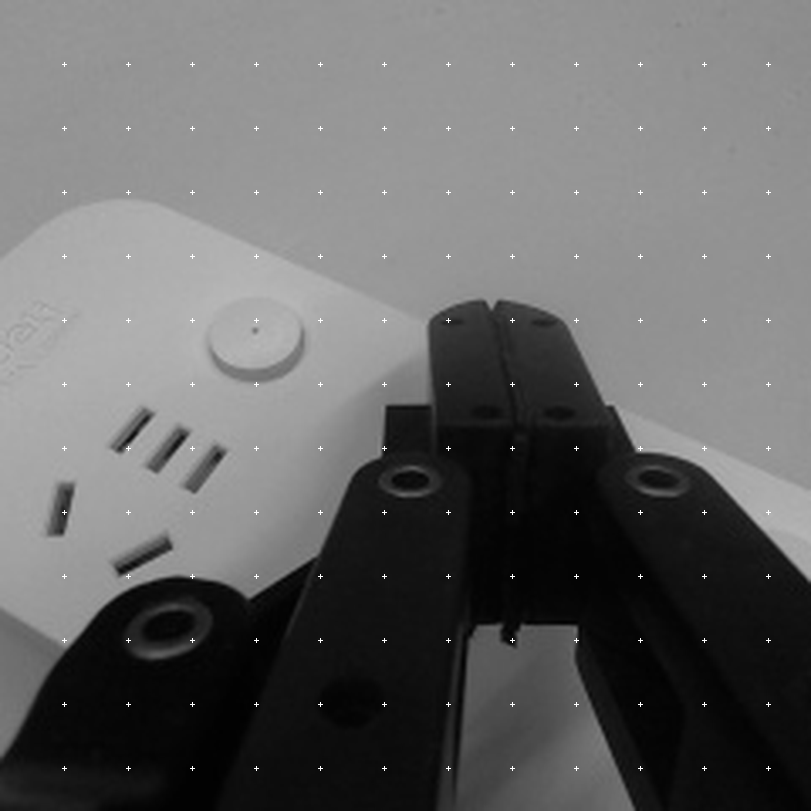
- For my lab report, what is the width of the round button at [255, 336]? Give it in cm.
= 1.4
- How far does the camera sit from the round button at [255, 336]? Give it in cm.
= 11.4
